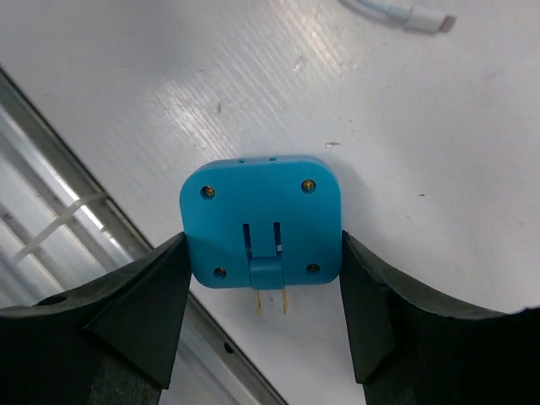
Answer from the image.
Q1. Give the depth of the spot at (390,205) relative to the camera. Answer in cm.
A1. 16.6

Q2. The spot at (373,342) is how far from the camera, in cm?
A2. 9.2

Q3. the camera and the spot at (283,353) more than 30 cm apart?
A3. no

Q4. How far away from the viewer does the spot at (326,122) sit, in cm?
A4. 16.2

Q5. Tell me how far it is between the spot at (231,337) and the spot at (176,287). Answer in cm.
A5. 8.2

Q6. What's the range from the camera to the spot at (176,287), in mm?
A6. 122

